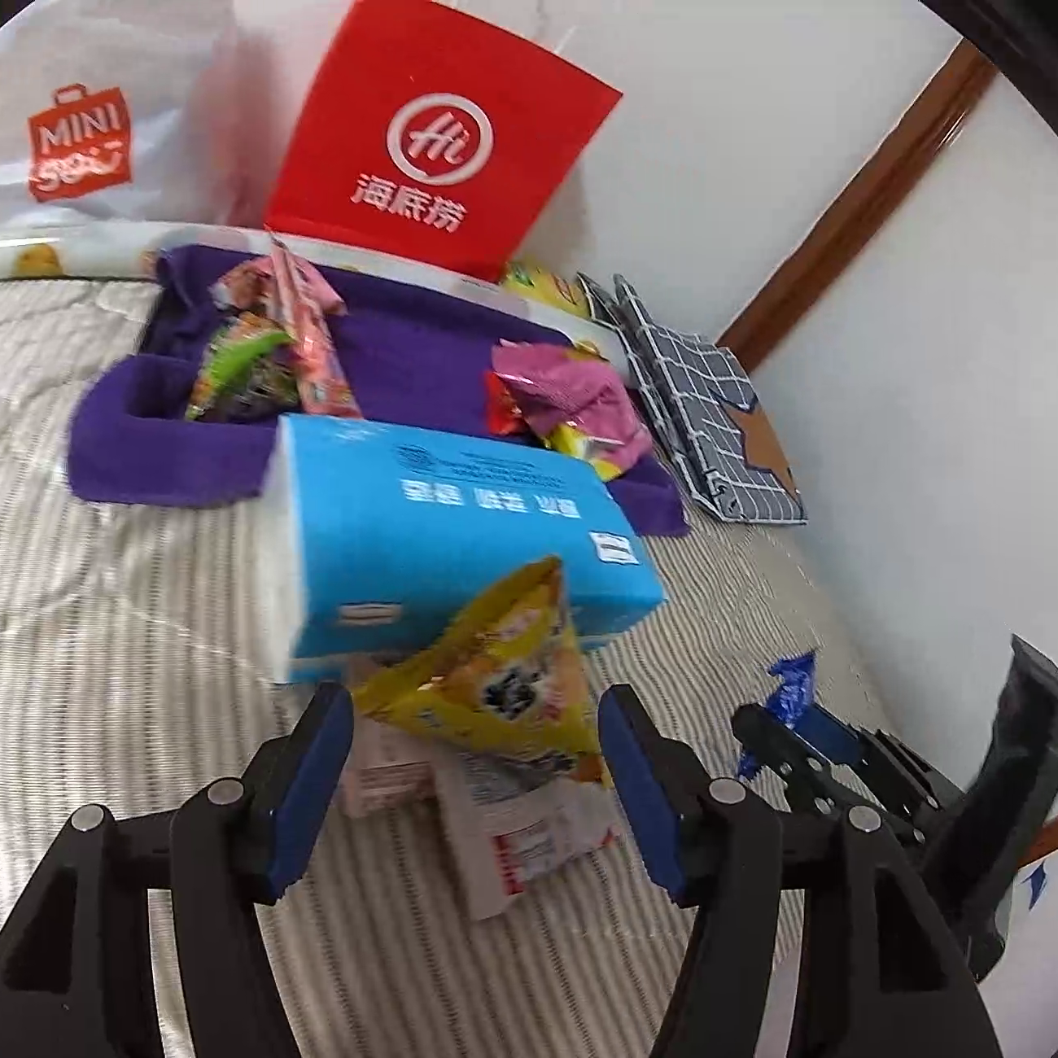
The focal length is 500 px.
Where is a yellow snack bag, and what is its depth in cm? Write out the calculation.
Location: (500, 684)
Opposite edges: (369, 716), (580, 667)
Size in pixels = sqrt((580 - 369)**2 + (716 - 667)**2) = 217 px
True size ~ 6.3 cm
Depth = focal length * true size / size in pixels = 500 * 6.3 / 217 = 14.5 cm
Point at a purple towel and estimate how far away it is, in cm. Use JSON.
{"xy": [413, 351], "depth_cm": 33.6}
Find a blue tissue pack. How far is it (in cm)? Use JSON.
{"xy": [386, 526], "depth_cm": 15.3}
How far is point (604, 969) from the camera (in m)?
0.146
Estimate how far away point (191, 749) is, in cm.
13.6
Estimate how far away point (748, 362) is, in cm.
66.5
